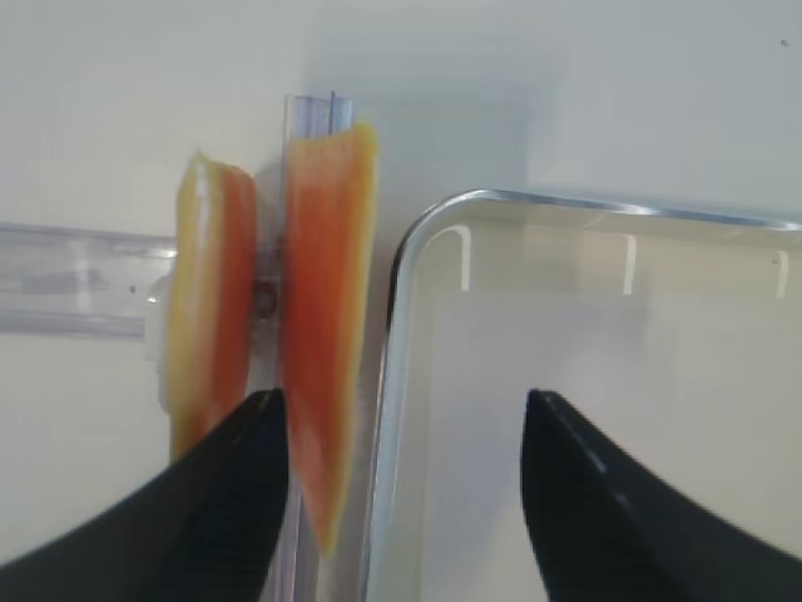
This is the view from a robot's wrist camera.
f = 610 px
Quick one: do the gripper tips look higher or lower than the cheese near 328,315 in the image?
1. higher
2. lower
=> 2.
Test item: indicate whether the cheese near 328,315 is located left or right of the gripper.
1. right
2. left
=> 2.
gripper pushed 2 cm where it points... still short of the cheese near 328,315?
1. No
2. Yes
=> 1.
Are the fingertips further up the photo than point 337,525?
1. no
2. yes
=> 2.
